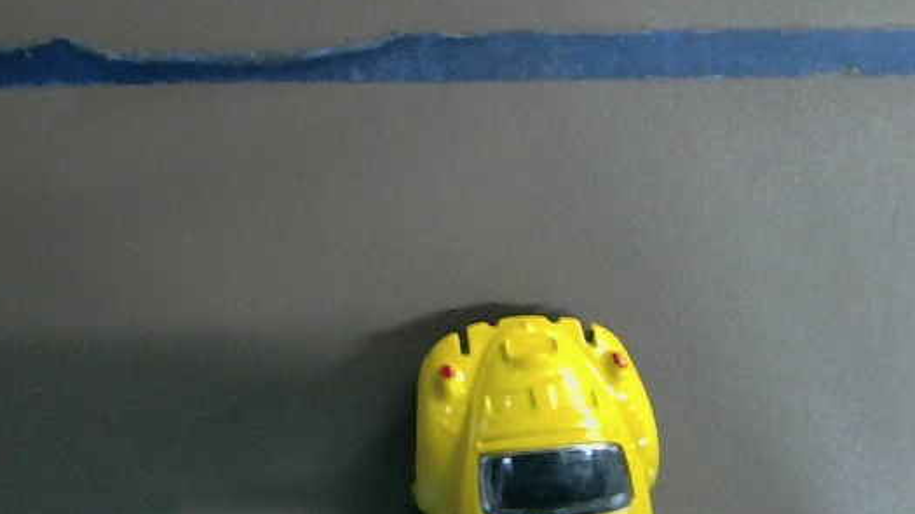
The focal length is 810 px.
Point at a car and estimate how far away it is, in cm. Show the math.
Pixel: (535, 453)
Edge pixels: (417, 446), (657, 446)
Size in pixels = 657 − 417 = 240 px
True size ≈ 4.5 cm
Depth = focal length × true size / size in pixels = 810 × 4.5 / 240 = 15.2 cm
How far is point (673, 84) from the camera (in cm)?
16.5
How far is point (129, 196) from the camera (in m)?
0.16
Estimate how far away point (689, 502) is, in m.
0.18
